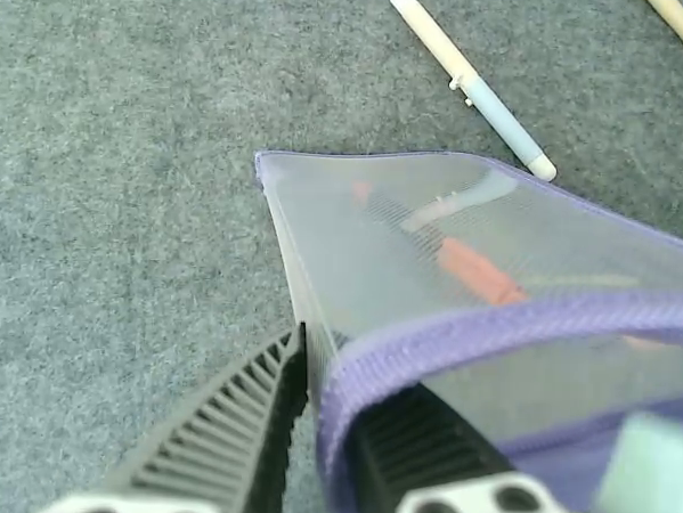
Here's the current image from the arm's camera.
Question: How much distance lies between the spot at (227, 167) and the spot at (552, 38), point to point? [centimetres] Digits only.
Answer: 17.3

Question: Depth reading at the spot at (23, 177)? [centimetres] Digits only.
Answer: 24.3

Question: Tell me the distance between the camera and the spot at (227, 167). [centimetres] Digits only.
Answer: 24.8

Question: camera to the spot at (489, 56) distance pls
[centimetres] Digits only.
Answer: 25.7

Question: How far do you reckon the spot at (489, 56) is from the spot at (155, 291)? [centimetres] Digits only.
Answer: 19.7

